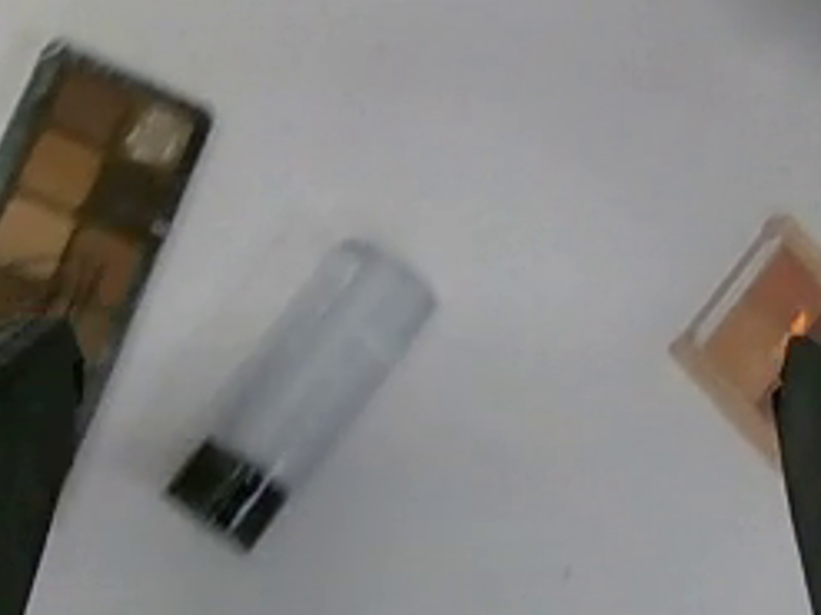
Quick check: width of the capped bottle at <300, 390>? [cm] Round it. To fit around the capped bottle at <300, 390>, the fingers should spread 3 cm.
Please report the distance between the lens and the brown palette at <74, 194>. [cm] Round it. The brown palette at <74, 194> is at a depth of 37 cm.
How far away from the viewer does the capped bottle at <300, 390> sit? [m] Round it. The capped bottle at <300, 390> sits 0.36 m from the camera.
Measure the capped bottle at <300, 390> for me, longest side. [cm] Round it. The longest side of the capped bottle at <300, 390> is approximately 9 cm.
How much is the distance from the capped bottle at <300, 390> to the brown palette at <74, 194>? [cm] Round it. Between the capped bottle at <300, 390> and the brown palette at <74, 194>, the distance is 8 cm.
